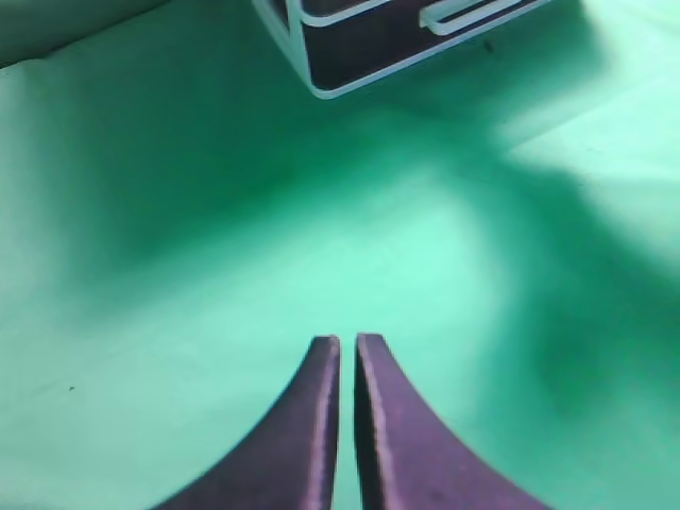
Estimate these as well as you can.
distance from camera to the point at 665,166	49.2 centimetres
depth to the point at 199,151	53.9 centimetres
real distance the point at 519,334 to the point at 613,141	22.4 centimetres
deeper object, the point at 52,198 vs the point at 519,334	the point at 52,198
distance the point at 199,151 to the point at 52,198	14.9 centimetres
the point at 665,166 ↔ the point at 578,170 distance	7.8 centimetres
